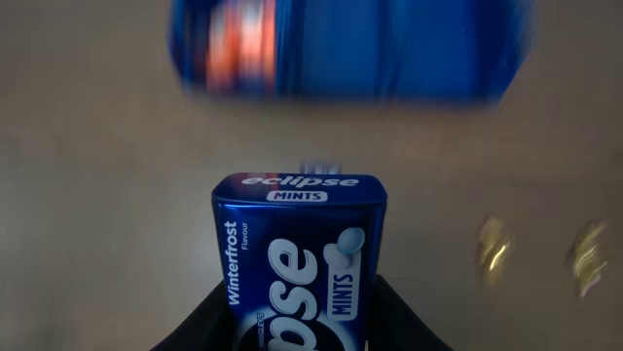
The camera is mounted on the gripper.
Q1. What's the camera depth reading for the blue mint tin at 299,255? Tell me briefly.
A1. From the viewpoint of this photo, the blue mint tin at 299,255 is 5.9 cm away.

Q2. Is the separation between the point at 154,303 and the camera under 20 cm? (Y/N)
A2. N

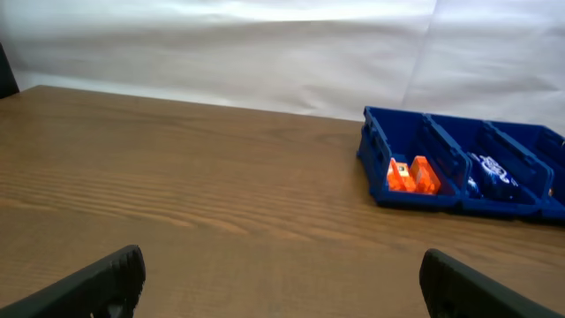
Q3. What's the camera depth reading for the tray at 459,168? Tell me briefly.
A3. From the viewpoint of this photo, the tray at 459,168 is 34.9 cm away.

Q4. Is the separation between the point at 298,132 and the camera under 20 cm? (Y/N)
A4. N

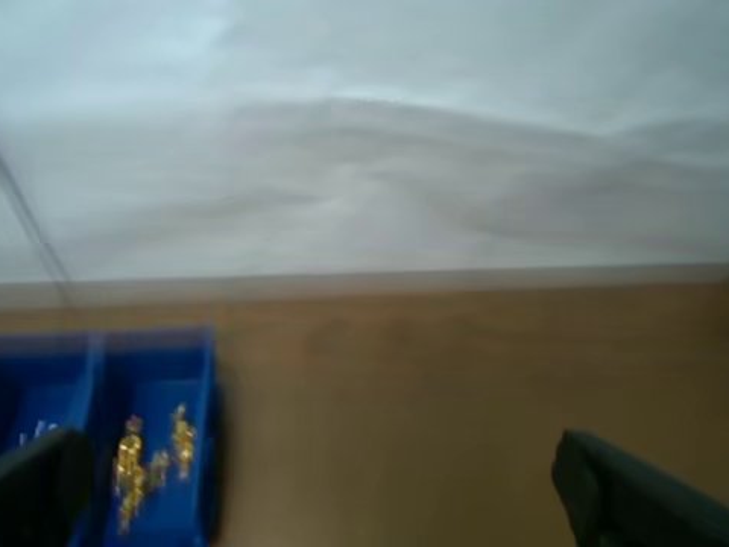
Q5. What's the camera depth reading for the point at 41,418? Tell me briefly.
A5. From the viewpoint of this photo, the point at 41,418 is 42.4 cm away.

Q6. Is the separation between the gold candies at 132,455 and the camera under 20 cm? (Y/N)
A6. N

